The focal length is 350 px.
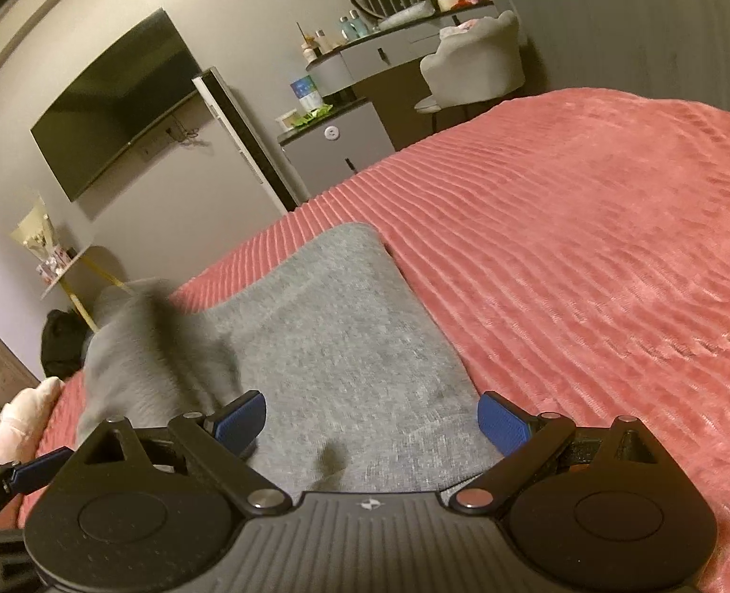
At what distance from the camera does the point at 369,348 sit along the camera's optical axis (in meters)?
0.212

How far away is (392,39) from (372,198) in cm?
113.6

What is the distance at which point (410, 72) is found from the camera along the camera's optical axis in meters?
1.249

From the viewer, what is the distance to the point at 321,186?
1.390 metres

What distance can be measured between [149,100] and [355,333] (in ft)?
5.920

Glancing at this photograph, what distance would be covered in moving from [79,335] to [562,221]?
2238 millimetres

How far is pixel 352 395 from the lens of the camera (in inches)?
7.57

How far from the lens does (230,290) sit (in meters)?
0.441

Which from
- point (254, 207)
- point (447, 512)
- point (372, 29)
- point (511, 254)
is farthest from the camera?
point (254, 207)

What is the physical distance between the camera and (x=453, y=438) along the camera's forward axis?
147 mm

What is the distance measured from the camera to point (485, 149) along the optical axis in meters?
0.420

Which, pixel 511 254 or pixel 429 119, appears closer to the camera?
pixel 511 254

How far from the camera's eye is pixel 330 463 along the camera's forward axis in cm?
16.6

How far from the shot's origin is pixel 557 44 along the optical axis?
98.4cm

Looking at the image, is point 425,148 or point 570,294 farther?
point 425,148

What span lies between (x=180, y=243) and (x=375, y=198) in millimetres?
1712

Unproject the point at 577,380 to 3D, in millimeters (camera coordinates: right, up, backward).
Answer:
(108, -41, -155)

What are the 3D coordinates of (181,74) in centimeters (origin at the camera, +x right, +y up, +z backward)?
(-88.0, 107.8, -129.5)

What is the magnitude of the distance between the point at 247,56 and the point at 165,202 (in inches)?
34.34

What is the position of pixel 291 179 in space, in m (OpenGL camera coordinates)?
(-0.338, 0.536, -1.545)

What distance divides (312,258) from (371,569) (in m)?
0.280

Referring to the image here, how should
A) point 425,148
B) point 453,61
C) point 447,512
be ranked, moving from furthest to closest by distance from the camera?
point 453,61
point 425,148
point 447,512

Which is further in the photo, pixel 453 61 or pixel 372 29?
pixel 372 29
